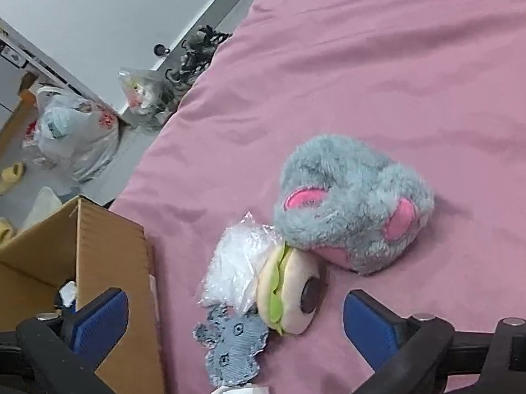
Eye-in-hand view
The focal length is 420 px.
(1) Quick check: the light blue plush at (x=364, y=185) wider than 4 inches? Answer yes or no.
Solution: no
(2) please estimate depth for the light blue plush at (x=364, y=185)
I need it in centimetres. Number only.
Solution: 21.7
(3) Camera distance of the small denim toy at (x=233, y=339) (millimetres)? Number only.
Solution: 273
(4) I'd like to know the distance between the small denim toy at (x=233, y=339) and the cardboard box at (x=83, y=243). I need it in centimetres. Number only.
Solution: 13.3
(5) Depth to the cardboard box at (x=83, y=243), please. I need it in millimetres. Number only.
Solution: 304
